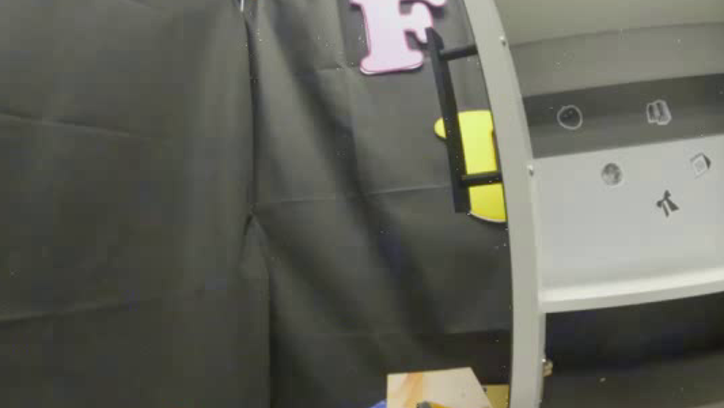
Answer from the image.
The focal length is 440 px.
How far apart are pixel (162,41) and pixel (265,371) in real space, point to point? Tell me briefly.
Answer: 106.3 cm or so.
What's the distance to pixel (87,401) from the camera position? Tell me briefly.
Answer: It's roughly 66.3 cm from the lens.
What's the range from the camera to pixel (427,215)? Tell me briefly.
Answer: 106.6 cm.
